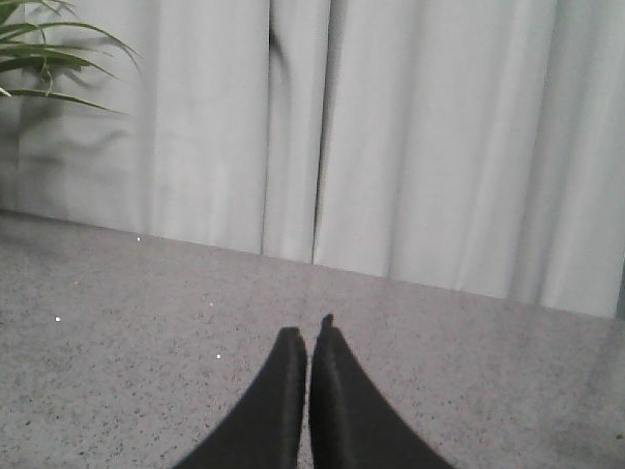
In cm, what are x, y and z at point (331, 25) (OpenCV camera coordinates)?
(2.4, -26.2, 63.5)

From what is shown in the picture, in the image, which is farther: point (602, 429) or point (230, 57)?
point (230, 57)

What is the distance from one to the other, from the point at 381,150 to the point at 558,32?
0.255m

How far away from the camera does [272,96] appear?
67.6 cm

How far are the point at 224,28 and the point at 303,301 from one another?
36.4 cm

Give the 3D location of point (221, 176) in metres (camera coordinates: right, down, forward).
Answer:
(-0.126, -0.080, 0.704)

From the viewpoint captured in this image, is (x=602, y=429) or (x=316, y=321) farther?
(x=316, y=321)

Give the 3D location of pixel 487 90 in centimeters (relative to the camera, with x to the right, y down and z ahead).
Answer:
(21.8, -17.9, 63.1)

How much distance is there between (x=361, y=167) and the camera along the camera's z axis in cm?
66.4

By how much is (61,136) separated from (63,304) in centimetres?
30.7

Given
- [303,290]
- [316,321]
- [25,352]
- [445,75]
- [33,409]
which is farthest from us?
[445,75]

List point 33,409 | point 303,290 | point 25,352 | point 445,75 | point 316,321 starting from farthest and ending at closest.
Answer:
1. point 445,75
2. point 303,290
3. point 316,321
4. point 25,352
5. point 33,409

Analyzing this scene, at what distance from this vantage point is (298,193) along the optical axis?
68.4cm

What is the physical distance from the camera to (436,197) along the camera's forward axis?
69.3 cm

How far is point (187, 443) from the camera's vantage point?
348 mm

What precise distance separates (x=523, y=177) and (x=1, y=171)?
71.7 cm

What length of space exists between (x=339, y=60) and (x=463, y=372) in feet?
1.296

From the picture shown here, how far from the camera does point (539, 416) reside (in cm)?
43.1

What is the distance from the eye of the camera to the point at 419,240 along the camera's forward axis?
0.712 meters

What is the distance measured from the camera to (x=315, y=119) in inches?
25.96

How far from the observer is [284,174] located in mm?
692

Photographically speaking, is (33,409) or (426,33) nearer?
(33,409)

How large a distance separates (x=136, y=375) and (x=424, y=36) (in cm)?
51.8
